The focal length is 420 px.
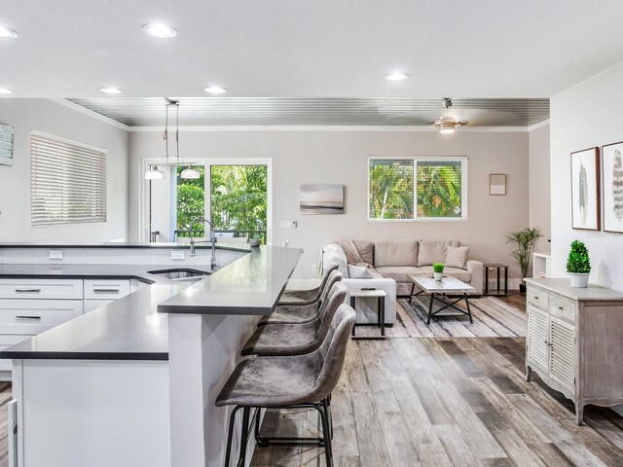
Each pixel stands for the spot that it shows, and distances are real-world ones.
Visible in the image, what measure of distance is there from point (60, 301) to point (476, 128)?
6.63 metres

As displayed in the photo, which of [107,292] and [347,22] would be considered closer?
[347,22]

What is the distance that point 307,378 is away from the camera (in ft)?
5.81

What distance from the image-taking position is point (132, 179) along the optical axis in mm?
7348

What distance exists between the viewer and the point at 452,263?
22.4 ft

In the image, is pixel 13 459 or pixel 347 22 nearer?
pixel 13 459

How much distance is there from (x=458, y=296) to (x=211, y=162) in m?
4.59

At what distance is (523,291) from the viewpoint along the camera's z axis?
280 inches

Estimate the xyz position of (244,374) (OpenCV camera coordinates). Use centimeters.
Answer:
(-28, 59, 179)

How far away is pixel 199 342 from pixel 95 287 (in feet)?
7.03

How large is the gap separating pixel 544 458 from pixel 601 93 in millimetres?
2486

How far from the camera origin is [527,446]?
244 centimetres

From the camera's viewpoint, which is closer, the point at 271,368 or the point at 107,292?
the point at 271,368

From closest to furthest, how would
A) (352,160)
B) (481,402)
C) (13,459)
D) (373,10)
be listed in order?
(13,459) → (373,10) → (481,402) → (352,160)

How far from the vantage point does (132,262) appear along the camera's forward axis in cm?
384

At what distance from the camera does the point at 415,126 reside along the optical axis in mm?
7254

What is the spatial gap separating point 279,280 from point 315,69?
5.41ft

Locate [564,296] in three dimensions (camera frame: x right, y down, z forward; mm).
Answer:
(1699, 422, 2857)

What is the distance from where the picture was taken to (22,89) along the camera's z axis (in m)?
3.37

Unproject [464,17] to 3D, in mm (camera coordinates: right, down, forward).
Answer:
(775, -1090, 2148)

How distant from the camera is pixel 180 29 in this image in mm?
2309

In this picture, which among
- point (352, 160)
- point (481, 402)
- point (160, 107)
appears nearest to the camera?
point (481, 402)

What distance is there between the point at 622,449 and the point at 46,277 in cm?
396
